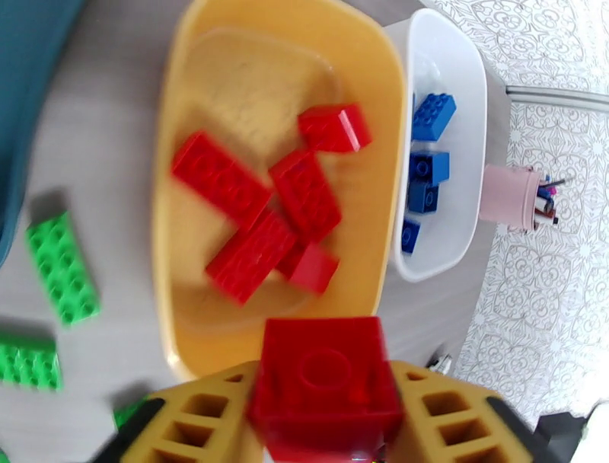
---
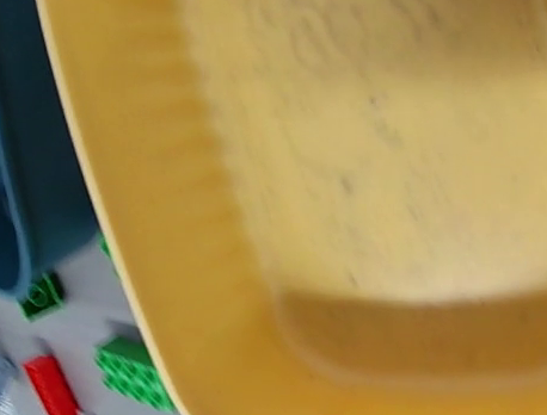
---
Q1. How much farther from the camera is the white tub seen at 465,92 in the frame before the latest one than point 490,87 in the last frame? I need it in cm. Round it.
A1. 18 cm.

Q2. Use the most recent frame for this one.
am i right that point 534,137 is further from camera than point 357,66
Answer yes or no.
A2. No.

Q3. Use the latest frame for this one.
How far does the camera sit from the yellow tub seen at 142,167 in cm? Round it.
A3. About 18 cm.

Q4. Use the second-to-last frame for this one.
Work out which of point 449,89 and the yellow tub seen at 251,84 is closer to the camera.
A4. The yellow tub seen at 251,84.

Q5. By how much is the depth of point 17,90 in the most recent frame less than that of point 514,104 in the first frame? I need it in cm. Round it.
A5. 38 cm.

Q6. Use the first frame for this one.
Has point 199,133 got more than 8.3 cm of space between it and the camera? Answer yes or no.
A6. Yes.

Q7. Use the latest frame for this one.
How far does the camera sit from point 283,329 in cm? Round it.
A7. About 21 cm.

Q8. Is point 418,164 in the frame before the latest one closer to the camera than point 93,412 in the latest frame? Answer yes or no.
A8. Yes.

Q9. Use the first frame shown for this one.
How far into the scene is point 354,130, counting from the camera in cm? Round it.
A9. About 21 cm.

